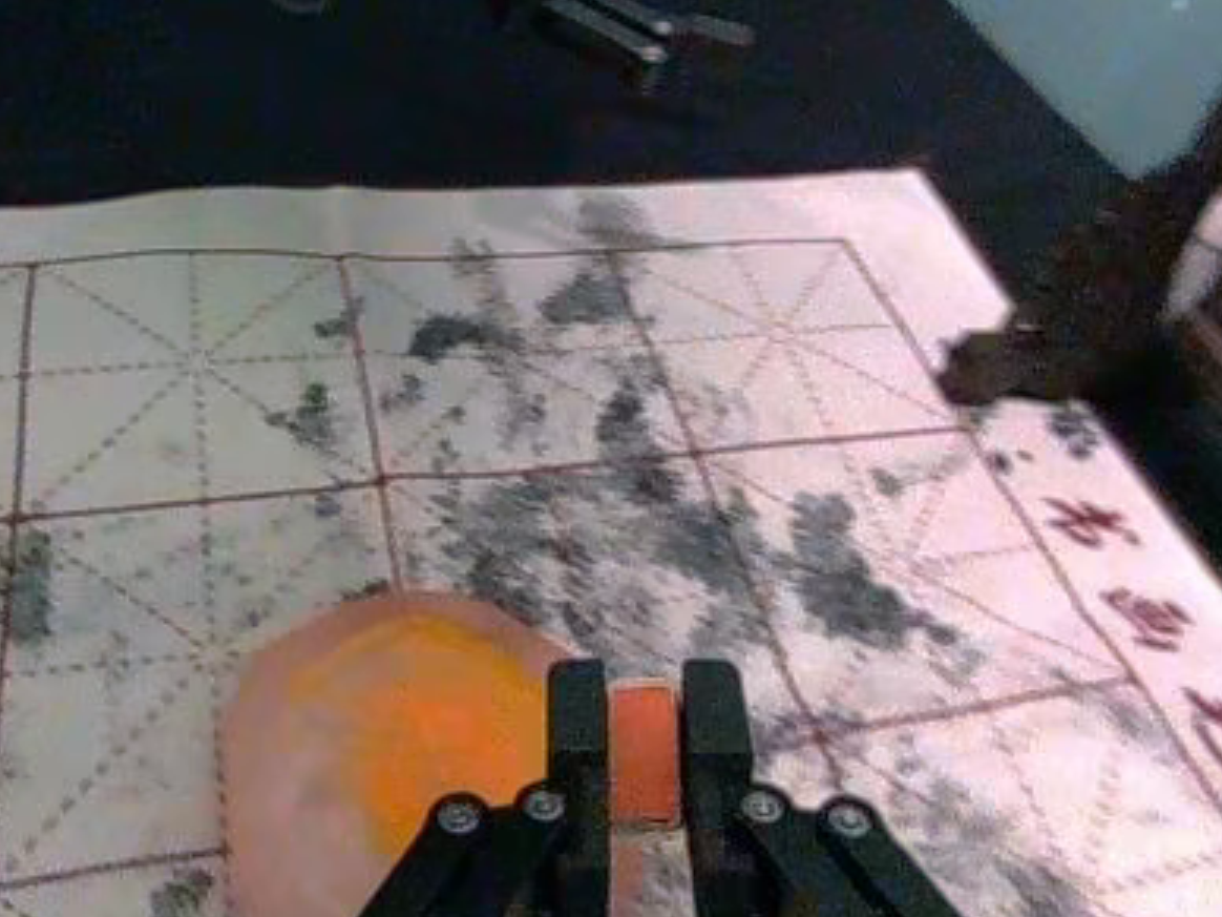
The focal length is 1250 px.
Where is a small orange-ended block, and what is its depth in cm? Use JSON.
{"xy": [644, 707], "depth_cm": 16.0}
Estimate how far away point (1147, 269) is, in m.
0.39
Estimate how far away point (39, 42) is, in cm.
49.9
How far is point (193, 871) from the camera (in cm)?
27.2
